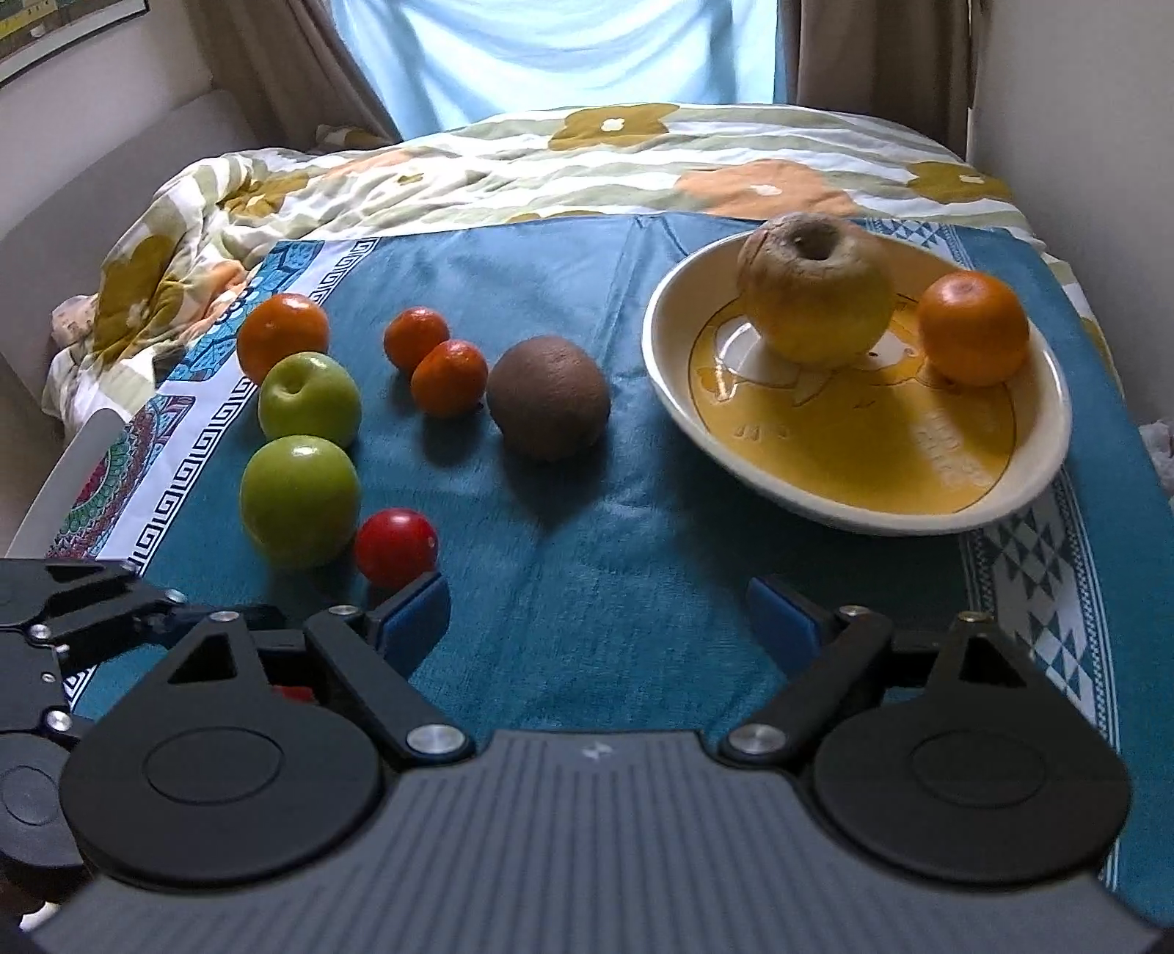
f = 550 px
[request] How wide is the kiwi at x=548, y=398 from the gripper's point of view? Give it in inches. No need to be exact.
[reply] about 2 in
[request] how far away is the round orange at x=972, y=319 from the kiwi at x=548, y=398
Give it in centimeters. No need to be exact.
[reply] about 19 cm
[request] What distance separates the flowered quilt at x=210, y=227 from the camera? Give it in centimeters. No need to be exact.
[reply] about 91 cm
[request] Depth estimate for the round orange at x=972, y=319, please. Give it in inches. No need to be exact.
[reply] about 8 in
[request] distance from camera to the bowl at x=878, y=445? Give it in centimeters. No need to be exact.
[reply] about 21 cm
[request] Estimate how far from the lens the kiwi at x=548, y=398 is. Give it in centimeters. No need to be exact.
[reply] about 22 cm
